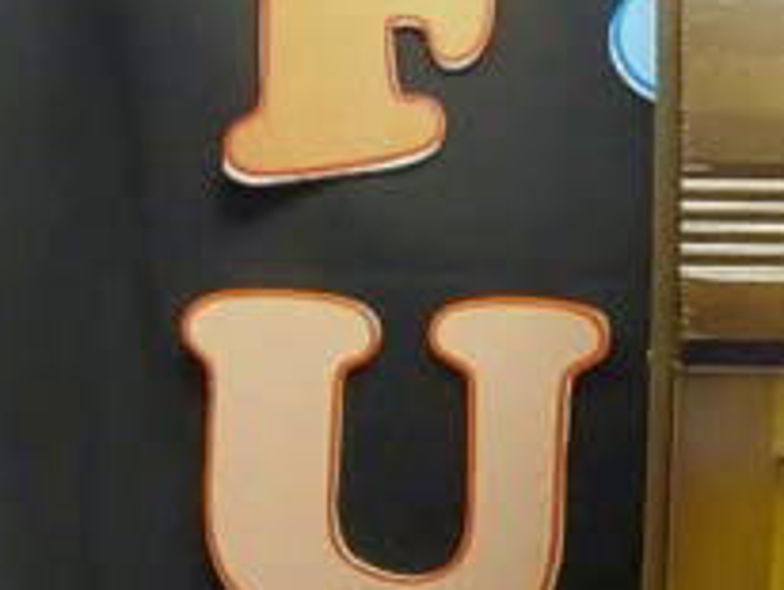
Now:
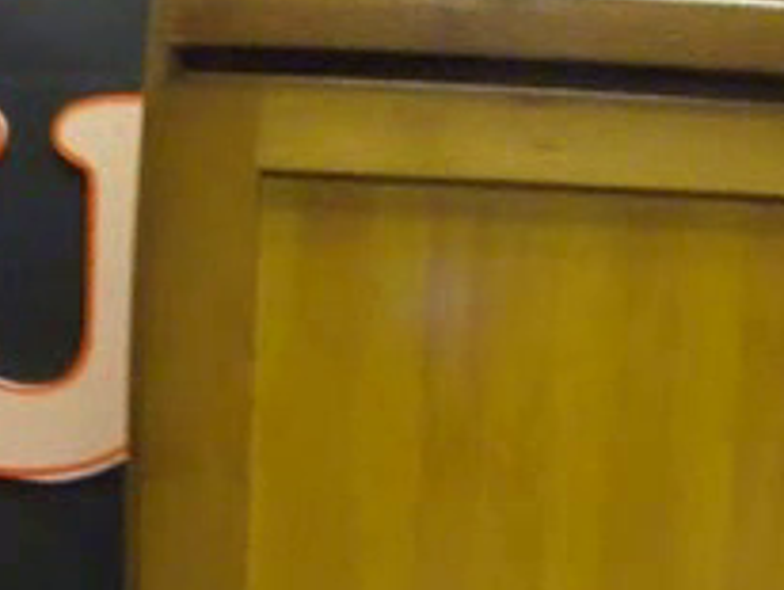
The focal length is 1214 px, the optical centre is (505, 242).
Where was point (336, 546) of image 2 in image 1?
out of view
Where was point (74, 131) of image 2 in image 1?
[452, 332]
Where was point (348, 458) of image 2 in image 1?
out of view
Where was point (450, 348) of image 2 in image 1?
out of view
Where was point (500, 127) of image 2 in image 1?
out of view
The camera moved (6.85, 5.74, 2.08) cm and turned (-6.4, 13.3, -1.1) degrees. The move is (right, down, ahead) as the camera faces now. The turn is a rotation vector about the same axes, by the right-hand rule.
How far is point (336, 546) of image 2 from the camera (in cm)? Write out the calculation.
In image 1: out of view, so can't triangulate
Depth ≈ 34.2 cm
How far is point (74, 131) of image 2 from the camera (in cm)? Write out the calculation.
In image 1: (452, 332)
Lens distortion: too large to triangulate
Depth ≈ 83.7 cm
